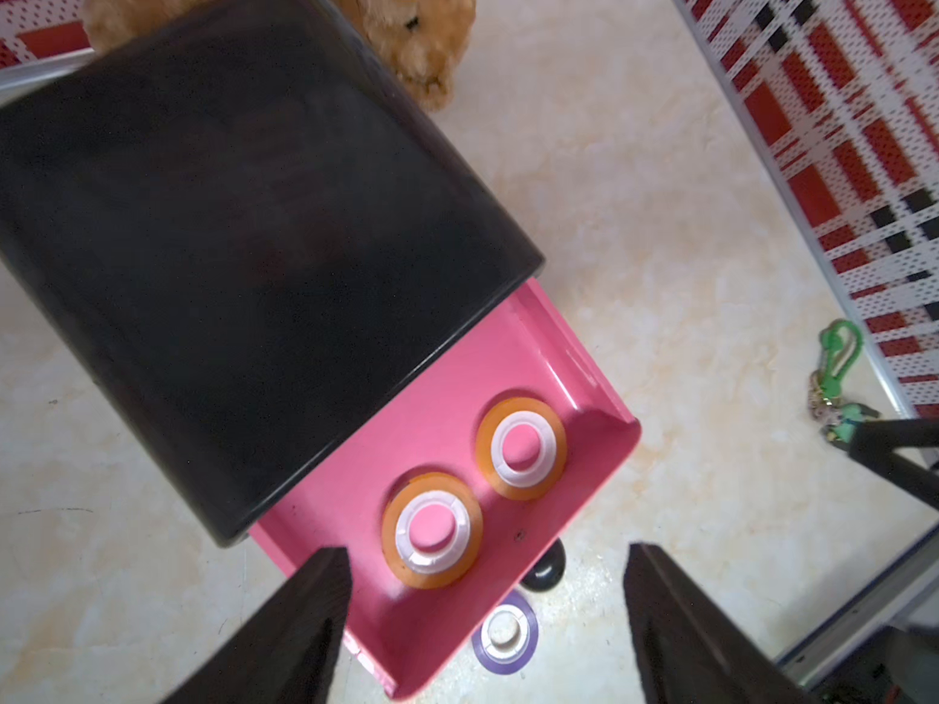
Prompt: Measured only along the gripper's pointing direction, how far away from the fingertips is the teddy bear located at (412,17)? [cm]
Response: 36

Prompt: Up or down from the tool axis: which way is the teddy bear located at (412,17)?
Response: up

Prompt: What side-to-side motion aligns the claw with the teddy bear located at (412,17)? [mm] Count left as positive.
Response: +58

